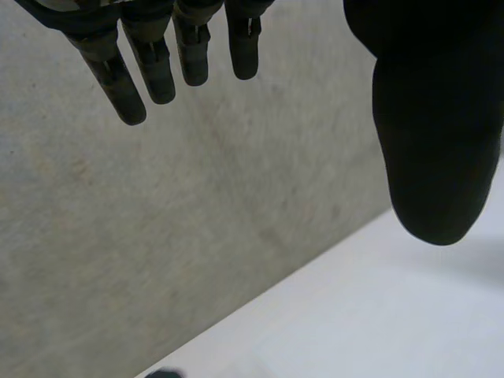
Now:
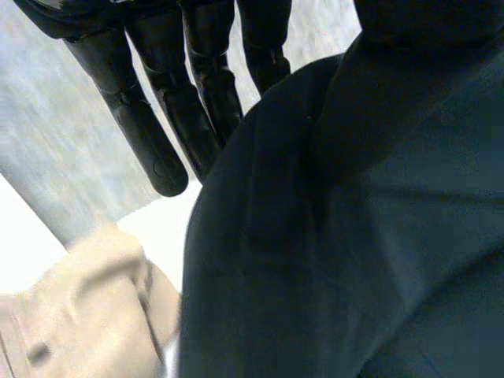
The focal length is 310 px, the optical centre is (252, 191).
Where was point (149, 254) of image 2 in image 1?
out of view
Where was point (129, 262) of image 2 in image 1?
out of view
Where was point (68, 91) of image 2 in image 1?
[46, 261]
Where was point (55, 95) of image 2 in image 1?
[32, 266]
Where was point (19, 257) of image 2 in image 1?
out of view
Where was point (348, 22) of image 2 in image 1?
[327, 176]
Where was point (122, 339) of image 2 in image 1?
out of view
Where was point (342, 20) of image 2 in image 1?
[321, 175]
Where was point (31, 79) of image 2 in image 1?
[9, 252]
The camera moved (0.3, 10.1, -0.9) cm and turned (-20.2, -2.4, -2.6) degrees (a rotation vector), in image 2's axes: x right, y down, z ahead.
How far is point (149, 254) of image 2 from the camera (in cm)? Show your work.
In image 1: out of view, so can't triangulate
Estimated depth ~ 46.1 cm
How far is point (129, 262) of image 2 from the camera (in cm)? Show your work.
In image 1: out of view, so can't triangulate
Estimated depth ~ 37.5 cm
